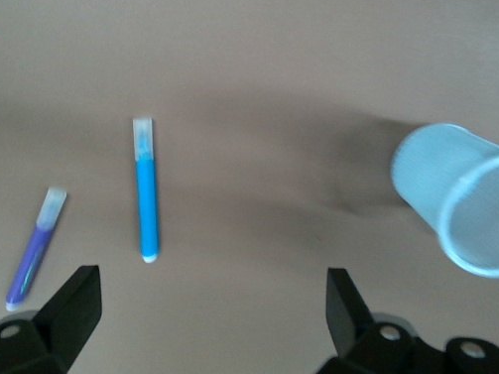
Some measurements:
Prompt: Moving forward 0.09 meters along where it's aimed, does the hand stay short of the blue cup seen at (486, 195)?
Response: yes

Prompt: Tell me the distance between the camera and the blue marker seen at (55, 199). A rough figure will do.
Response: The blue marker seen at (55, 199) lies at roughly 0.34 meters from the camera.

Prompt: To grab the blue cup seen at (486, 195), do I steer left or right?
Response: In this image, the blue cup seen at (486, 195) sits on the gripper's right.

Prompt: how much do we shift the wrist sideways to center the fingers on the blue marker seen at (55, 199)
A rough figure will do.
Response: The TCP must translate sideways to align with the blue marker seen at (55, 199), by 0.15 meters to the left.

